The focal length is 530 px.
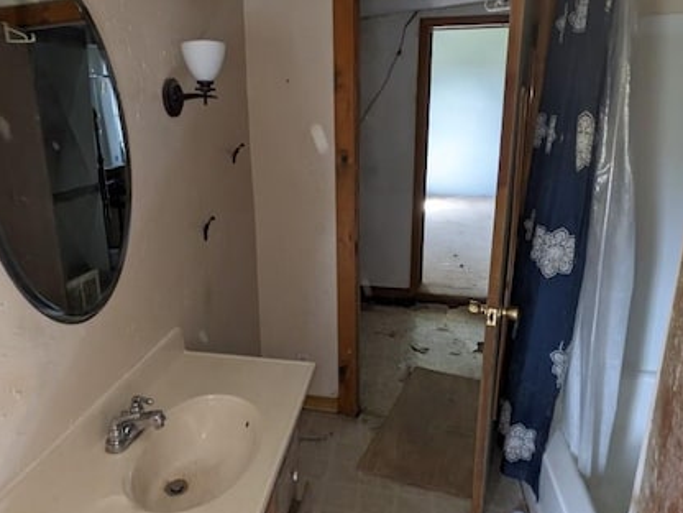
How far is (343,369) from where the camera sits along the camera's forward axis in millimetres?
2638

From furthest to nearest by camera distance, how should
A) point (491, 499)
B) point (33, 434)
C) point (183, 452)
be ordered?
point (491, 499)
point (183, 452)
point (33, 434)

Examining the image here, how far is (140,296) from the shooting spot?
1.41 meters

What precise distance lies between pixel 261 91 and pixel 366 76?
1.62 m

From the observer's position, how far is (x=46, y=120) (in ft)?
3.45

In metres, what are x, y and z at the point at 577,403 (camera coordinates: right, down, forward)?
(0.79, 0.50, 1.90)

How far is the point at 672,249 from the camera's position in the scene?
2.01 m

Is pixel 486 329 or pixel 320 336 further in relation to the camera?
pixel 320 336

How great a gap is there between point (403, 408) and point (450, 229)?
328cm

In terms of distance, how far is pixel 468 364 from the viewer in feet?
10.7

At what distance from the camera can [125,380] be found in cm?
133

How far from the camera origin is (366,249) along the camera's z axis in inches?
161

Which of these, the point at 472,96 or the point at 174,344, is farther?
the point at 472,96

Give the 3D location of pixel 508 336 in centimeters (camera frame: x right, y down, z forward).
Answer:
(67, 33, 227)

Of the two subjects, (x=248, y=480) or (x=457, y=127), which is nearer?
(x=248, y=480)

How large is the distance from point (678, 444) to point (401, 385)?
7.78ft

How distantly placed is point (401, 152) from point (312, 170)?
5.24ft

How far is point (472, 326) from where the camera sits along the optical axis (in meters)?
3.77

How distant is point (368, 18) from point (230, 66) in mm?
1860

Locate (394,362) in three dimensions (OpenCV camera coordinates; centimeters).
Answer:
(31, 64, 327)

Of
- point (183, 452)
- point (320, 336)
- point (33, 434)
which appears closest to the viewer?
point (33, 434)

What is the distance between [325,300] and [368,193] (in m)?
1.57

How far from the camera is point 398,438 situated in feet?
8.36
